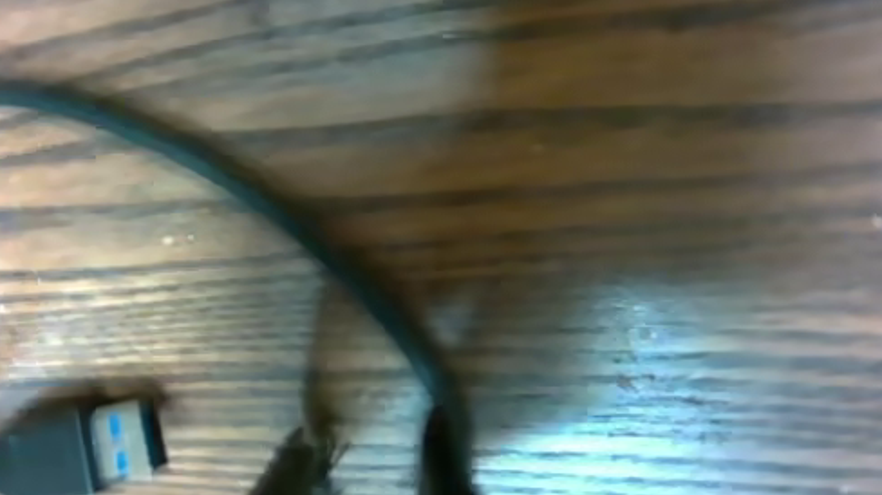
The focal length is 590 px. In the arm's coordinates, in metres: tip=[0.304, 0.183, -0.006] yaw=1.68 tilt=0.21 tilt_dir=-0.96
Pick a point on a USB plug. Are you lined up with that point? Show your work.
USB plug: at (78, 443)
Spot straight below the gripper: (382, 446)
Offset right in the picture ≈ -0.050 m
Offset up in the picture ≈ -0.001 m
Picture right, in the arm's axes = (cos(yaw), sin(yaw)) = (cos(1.68), sin(1.68)) = (-0.109, 0.994)
Picture up, in the arm's axes = (-sin(yaw), cos(yaw)) = (-0.994, -0.109)
Move = offset right × picture right + offset up × picture up = -0.050 × (-0.109, 0.994) + (-0.001) × (-0.994, -0.109) = (0.006, -0.050) m
Goal = tip + move = (0.304, 0.183) + (0.006, -0.050) = (0.310, 0.133) m
Distance to move = √(0.006² + (-0.050)²) = 0.050 m
Lined up (within 0.02 m)? 0.050 ≥ 0.02, so no
